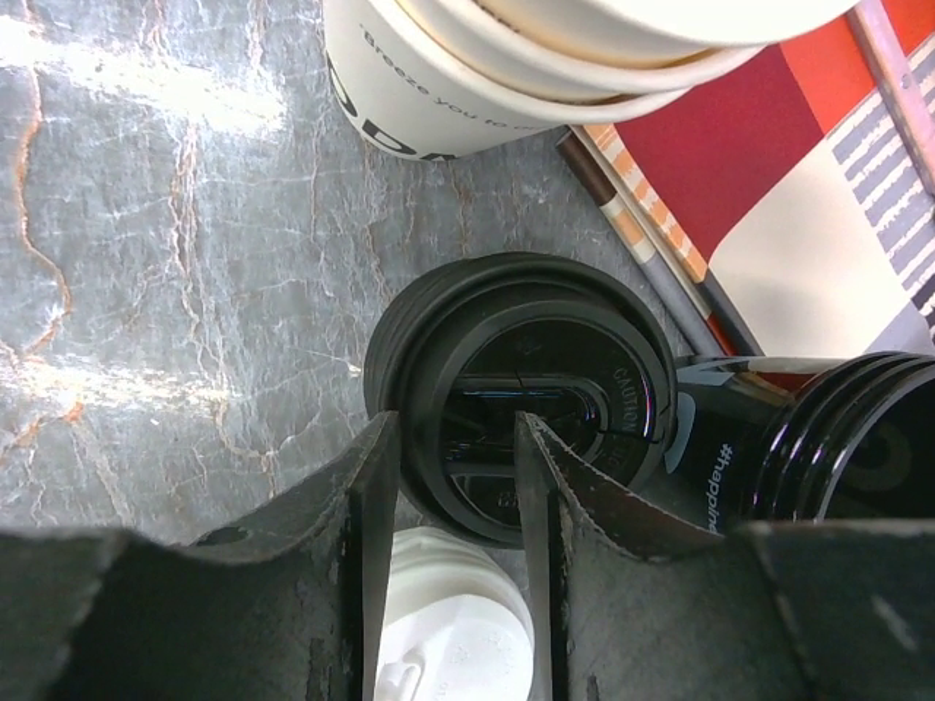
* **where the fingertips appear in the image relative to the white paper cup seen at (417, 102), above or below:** below
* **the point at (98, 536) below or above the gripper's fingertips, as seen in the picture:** below
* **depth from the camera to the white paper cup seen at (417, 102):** 12cm
